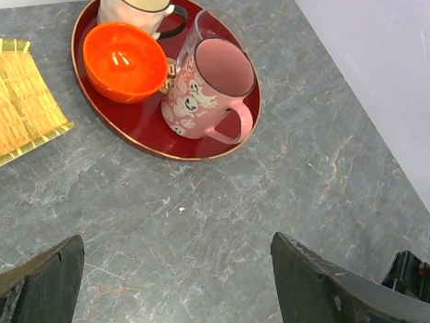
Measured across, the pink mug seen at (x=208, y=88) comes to 10 cm.
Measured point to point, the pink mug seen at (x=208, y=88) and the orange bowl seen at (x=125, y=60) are 14 cm apart.
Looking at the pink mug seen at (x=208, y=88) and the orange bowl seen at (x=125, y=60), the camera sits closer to the pink mug.
